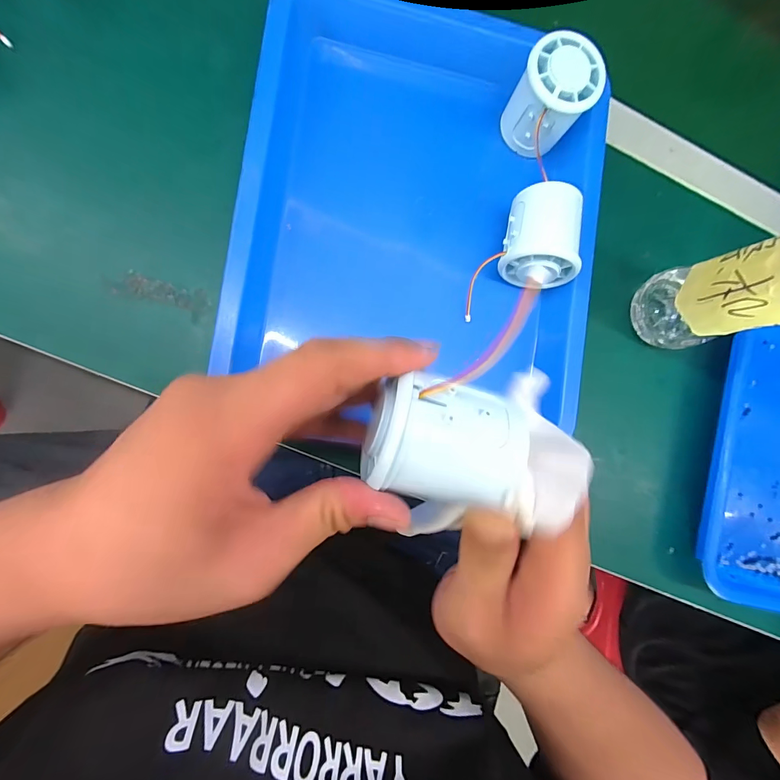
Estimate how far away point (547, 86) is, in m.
0.255
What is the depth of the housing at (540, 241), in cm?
28.0
